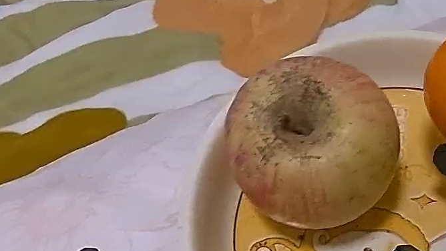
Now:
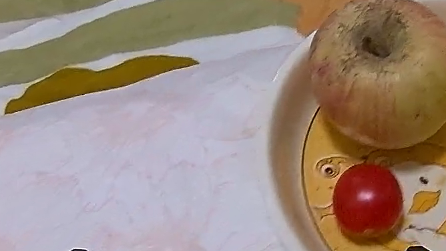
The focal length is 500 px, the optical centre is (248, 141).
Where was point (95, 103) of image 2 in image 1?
[12, 199]
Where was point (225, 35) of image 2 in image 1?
[147, 79]
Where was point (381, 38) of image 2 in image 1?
[301, 113]
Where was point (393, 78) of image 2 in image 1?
[319, 163]
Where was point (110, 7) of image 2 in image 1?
[28, 62]
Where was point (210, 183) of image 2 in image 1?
out of view
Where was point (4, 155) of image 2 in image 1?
out of view
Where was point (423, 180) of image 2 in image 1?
out of view
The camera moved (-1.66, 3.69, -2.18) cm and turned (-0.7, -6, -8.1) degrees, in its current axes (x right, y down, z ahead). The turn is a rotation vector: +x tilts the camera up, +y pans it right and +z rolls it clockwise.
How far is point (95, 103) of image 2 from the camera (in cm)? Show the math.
Same point in image 1: (12, 199)
Lens distortion: too large to triangulate
Estimated depth ~ 30.7 cm
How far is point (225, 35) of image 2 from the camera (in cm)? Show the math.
Same point in image 1: (147, 79)
Lens distortion: small
With the camera's turn undone = (147, 79) rotated by (0.7, 6, 8.1) degrees = (210, 64)
Parallax in y = 64 - 35 = 29 px
Pixels from centre = 64 - 141 = -77 px
Depth = (focal length * move down - pixels from centre * move ahead) / parallax = (500 * 3.69 - (-77) * (-2.18)) / 29 = (1845 - 167.86) / 29 = 1677.14 / 29 = 57.8 cm
